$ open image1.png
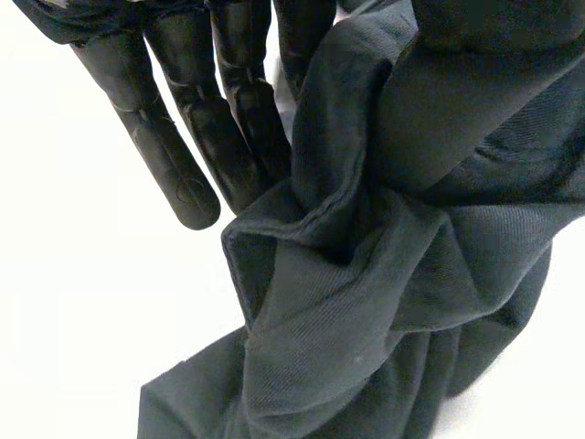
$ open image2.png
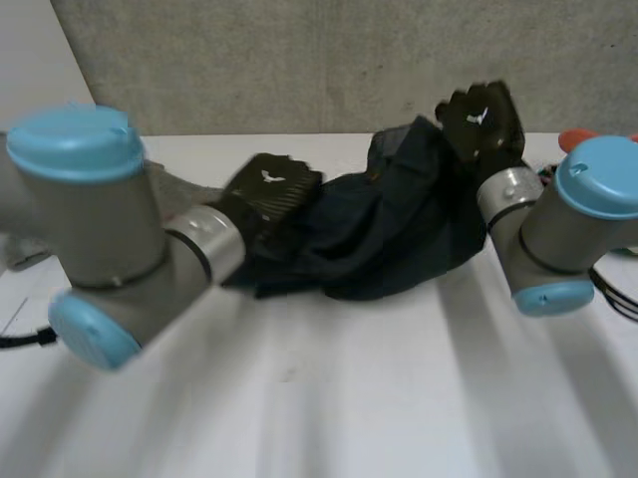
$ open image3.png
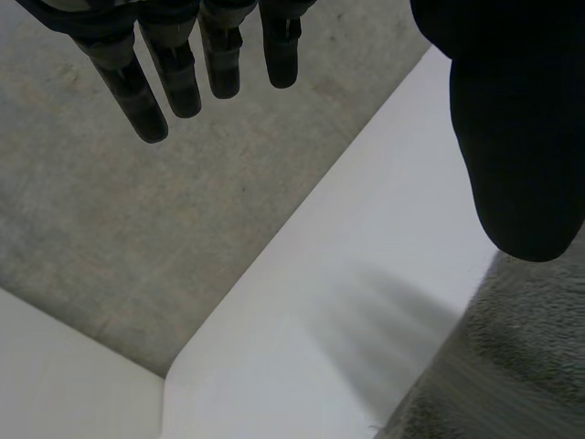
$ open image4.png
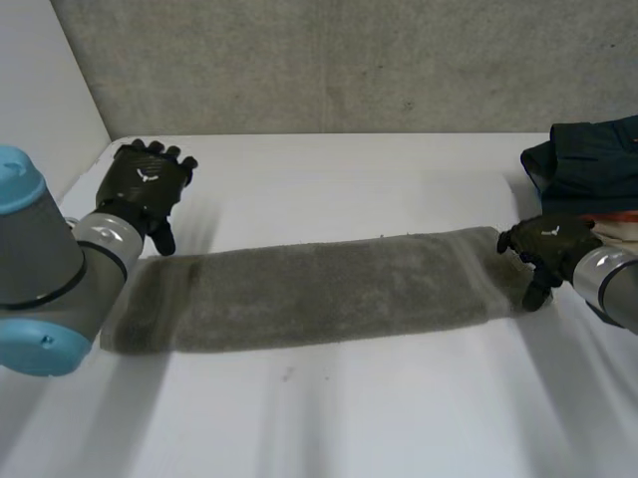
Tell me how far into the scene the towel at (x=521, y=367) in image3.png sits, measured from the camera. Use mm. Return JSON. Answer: {"estimate_mm": 202}
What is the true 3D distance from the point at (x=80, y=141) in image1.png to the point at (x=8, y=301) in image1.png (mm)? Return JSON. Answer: {"estimate_mm": 254}
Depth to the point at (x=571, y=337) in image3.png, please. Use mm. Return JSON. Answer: {"estimate_mm": 194}
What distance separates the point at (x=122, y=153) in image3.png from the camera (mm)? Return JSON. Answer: {"estimate_mm": 570}
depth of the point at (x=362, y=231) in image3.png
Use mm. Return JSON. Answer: {"estimate_mm": 427}
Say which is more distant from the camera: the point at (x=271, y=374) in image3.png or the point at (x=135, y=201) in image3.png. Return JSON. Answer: {"estimate": "point at (x=135, y=201) in image3.png"}
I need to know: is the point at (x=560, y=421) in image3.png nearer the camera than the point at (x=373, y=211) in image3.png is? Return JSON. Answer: {"estimate": true}
